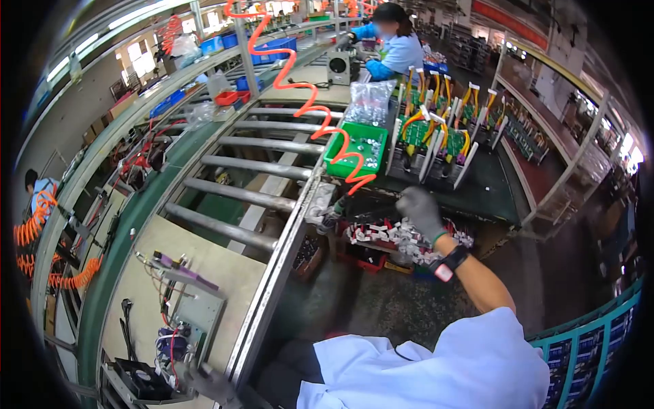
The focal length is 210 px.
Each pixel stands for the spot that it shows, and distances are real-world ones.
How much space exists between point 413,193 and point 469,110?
2.384ft

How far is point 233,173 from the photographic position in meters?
1.75

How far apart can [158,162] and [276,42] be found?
7.275 feet

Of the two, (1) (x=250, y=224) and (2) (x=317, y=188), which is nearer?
(2) (x=317, y=188)

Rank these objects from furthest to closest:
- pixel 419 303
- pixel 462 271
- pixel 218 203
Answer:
pixel 218 203 → pixel 419 303 → pixel 462 271

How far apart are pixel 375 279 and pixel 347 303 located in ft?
0.76

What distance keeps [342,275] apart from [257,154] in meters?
1.21

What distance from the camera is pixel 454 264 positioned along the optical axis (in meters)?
0.38

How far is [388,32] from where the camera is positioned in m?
1.10

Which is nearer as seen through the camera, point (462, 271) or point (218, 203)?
point (462, 271)

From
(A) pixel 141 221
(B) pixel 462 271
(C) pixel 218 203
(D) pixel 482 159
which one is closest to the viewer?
(B) pixel 462 271

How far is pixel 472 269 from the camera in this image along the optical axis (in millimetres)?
353

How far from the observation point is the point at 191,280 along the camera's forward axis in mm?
350

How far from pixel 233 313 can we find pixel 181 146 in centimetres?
98.5

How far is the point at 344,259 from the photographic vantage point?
1251mm

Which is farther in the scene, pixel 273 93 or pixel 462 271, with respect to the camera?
pixel 273 93

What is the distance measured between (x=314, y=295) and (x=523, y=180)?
189.2cm

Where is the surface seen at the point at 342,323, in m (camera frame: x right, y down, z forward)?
(0.053, 0.656, 1.071)

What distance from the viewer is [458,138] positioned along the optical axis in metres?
0.61

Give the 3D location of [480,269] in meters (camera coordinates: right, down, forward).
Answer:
(0.304, 0.125, 0.342)

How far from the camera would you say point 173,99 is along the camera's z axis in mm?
1318

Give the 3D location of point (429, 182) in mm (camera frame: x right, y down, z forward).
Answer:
(326, -90, 650)

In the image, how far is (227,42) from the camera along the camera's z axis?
2.599 feet
